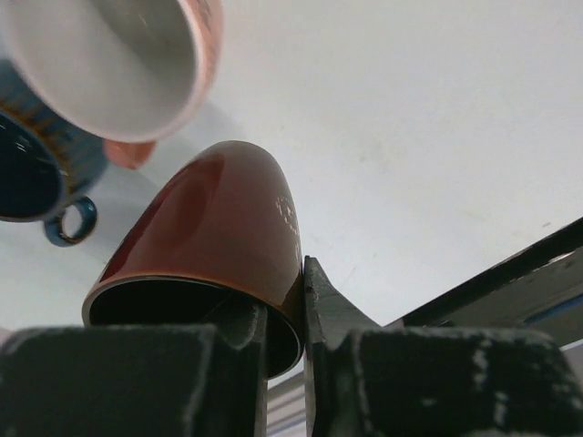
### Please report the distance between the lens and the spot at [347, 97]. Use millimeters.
Close to 213 millimeters.

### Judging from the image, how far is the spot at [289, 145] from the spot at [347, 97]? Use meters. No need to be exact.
Just about 0.05 meters.

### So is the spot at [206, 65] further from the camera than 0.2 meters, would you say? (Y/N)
N

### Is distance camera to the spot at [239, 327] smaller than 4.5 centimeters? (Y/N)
N

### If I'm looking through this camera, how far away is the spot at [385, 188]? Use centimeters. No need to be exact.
Maybe 25 centimeters.

